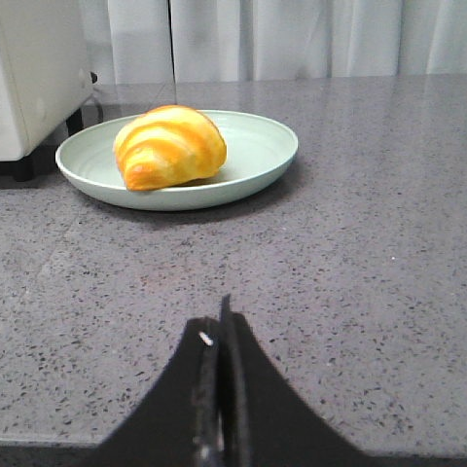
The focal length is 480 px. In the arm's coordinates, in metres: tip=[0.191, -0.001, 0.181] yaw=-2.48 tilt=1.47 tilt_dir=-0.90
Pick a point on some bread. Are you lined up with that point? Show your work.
Bread: at (170, 146)
Spot straight below the gripper: below the picture
Error right in the picture: about -0.031 m
Error up in the picture: about 0.216 m
Picture right, in the arm's axes = (cos(yaw), sin(yaw)) = (cos(-2.48), sin(-2.48)) = (-0.789, -0.614)
Picture up, in the arm's axes = (-sin(yaw), cos(yaw)) = (0.614, -0.789)
Move = error right * picture right + error up * picture up = -0.031 * (-0.789, -0.614) + 0.216 * (0.614, -0.789) = (0.157, -0.151) m
New position = tip + move = (0.191, -0.001) + (0.157, -0.151) = (0.348, -0.152) m
Distance to move = sqrt(0.157^2 + (-0.151)^2) = 0.218 m
Lined up (within 0.02 m)? 0.218 >= 0.02, so no
